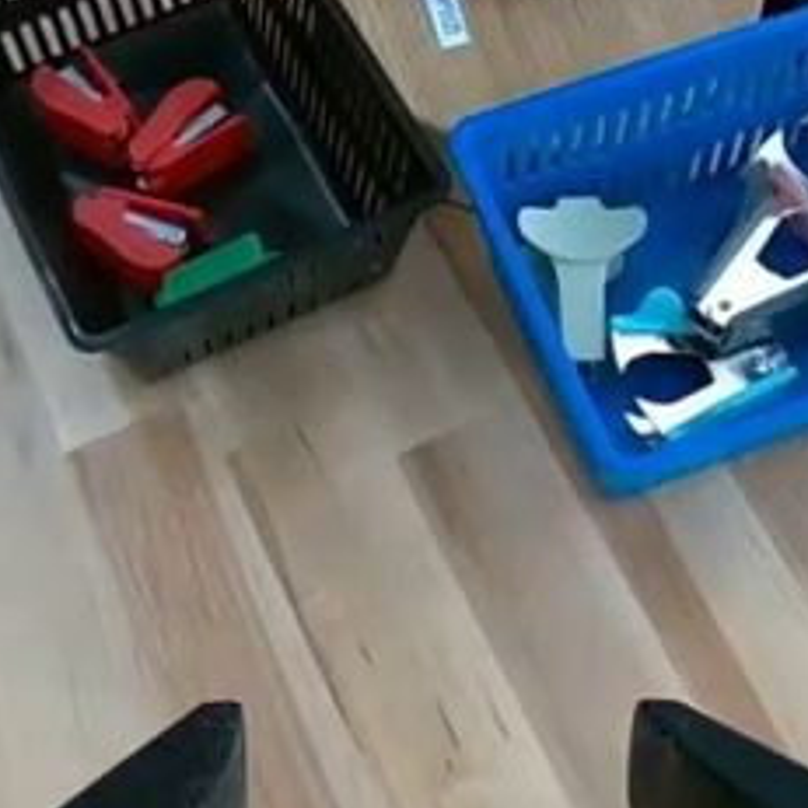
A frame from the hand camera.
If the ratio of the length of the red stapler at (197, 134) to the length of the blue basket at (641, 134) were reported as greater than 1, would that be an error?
yes
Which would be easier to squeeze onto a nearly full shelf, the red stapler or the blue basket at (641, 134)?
the red stapler
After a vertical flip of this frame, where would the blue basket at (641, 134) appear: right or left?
right
